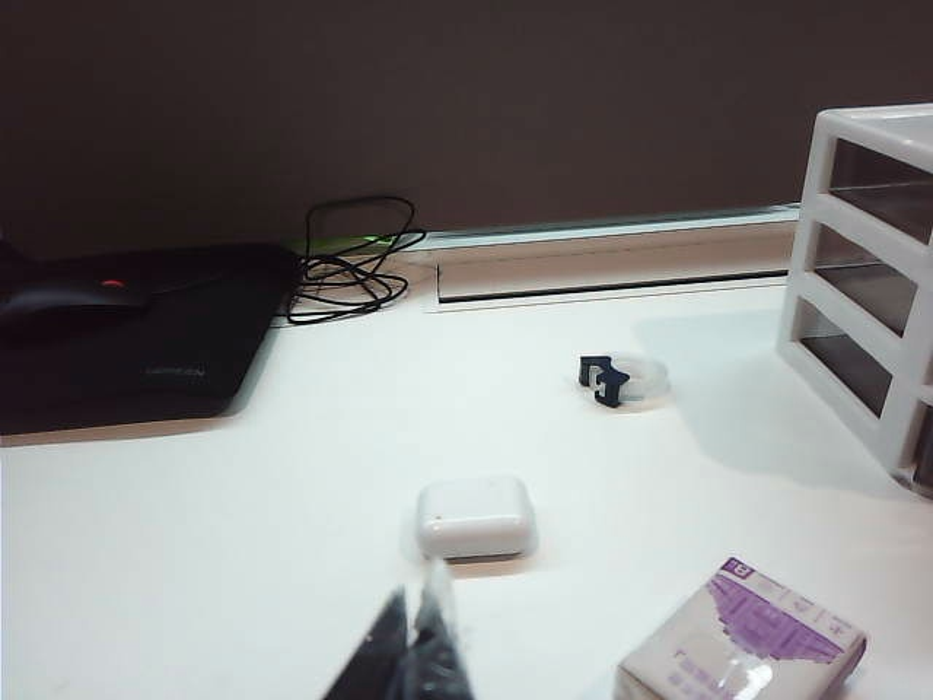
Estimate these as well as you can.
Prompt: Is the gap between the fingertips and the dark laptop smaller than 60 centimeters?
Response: yes

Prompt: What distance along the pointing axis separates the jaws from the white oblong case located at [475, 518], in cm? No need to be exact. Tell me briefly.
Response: That'd be 17 centimeters.

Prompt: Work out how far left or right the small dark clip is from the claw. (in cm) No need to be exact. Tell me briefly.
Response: 9 centimeters to the right or so.

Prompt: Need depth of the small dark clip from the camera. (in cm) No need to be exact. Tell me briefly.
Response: 41 centimeters or so.

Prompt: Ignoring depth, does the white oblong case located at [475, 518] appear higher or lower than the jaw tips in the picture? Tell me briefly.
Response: In the picture, the white oblong case located at [475, 518] appears higher than the jaw tips.

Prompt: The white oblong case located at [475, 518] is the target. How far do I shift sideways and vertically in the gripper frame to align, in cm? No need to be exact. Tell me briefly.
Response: Shift 1 centimeter to the right and 14 centimeters down.

